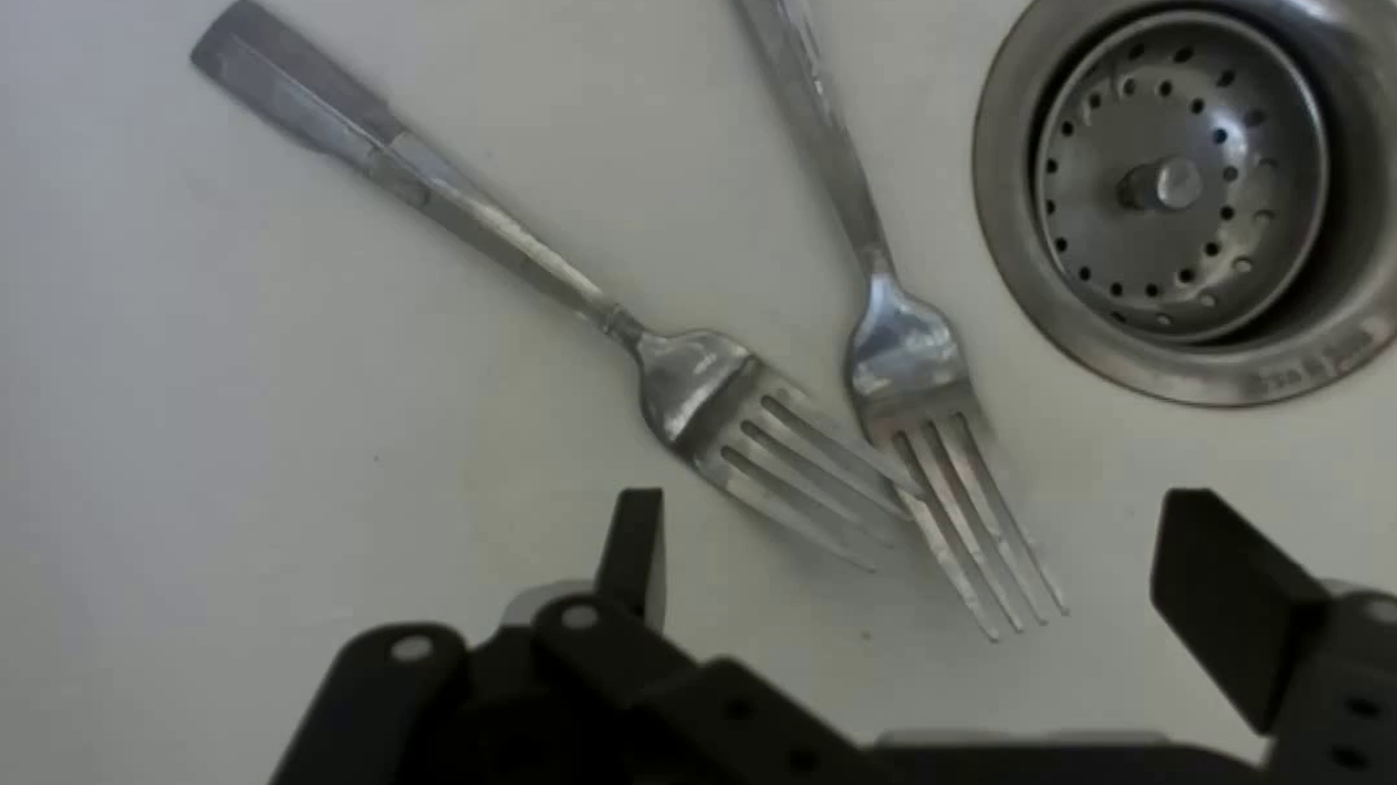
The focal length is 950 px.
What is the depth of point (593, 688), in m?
0.103
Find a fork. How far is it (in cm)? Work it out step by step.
Location: (731, 415)
Edge pixels: (217, 20), (895, 543)
Apparent size = sqrt((895 - 217)^2 + (543 - 20)^2) = 856 px
Actual size: about 18.9 cm
Depth = focal length * actual size / apparent size = 950 * 18.9 / 856 = 21.0 cm
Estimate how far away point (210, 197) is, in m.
0.210
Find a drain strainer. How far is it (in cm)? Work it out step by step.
Location: (1181, 188)
Edge pixels: (1041, 136), (1323, 211)
Apparent size = sqrt((1323 - 1041)^2 + (211 - 136)^2) = 292 px
Actual size: about 7.1 cm
Depth = focal length * actual size / apparent size = 950 * 7.1 / 292 = 23.1 cm
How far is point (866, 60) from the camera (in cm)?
22.0
